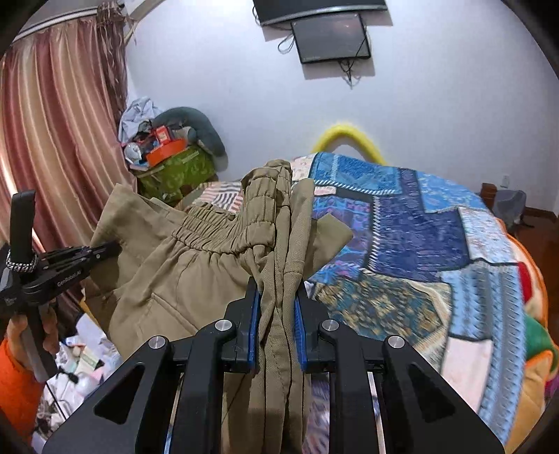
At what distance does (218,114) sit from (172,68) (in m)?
0.60

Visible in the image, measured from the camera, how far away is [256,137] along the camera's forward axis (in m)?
1.38

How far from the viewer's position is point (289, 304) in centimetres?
10.0

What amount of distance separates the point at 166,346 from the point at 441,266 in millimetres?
418

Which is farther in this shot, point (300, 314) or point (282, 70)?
point (282, 70)

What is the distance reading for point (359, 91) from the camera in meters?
0.97

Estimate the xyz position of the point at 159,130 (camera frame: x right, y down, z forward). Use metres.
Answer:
(-0.762, -0.678, 1.178)

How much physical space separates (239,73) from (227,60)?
14.0cm

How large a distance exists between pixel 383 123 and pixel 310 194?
1.27m

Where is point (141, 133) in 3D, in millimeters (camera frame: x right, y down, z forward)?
(-1098, -819, 1411)

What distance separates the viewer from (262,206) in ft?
0.43

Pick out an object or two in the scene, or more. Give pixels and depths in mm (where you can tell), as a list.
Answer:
- patchwork quilt (419,244): 357 mm
- pink curtain (59,122)

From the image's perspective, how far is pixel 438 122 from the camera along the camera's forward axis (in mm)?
869

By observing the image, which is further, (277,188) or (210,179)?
(210,179)

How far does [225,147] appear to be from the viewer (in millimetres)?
1509

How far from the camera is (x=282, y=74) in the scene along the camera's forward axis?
105.3 centimetres

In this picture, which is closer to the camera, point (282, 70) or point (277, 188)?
point (277, 188)

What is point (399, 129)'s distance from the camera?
101.5 centimetres
